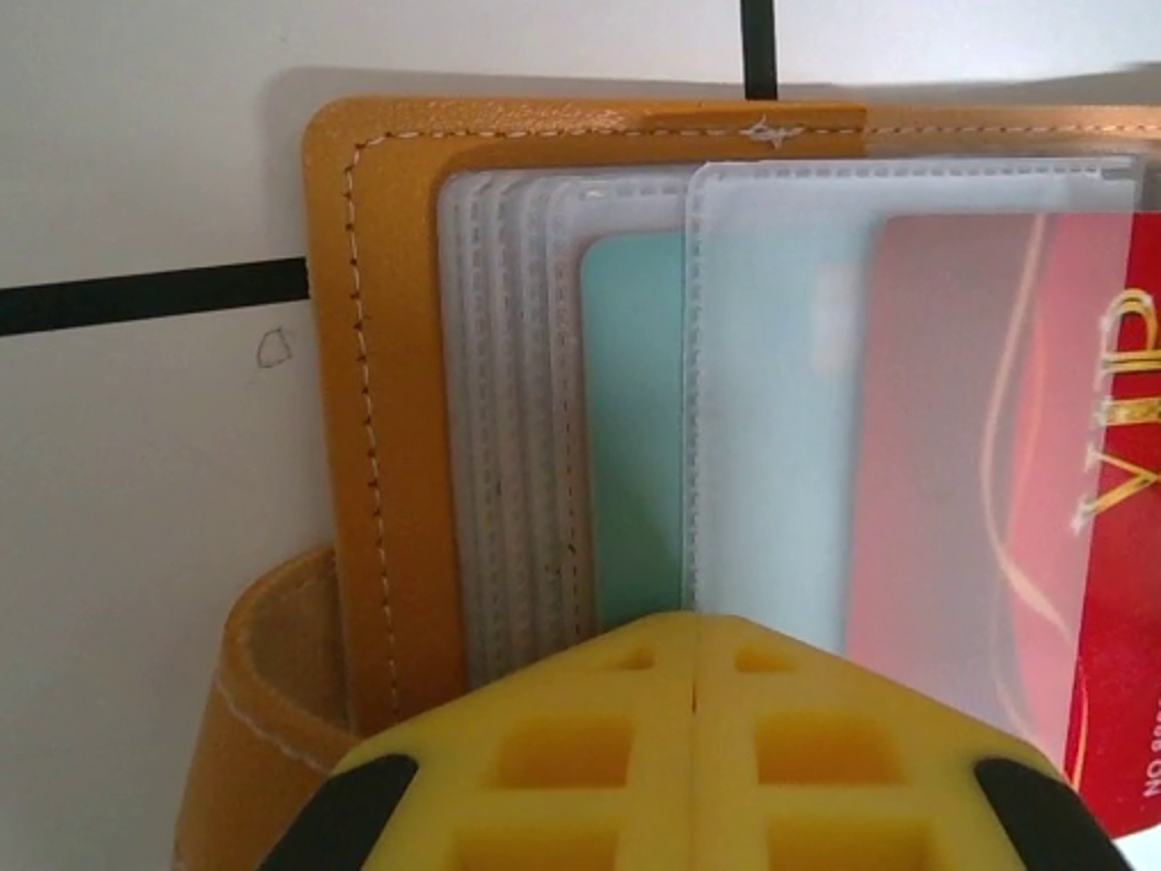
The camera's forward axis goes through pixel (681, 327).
- Identify the teal card and give its position relative to the camera as x, y, z in centimeters, using the axes x right, y down, z forward.
= [-0.4, 1.0, 8.5]
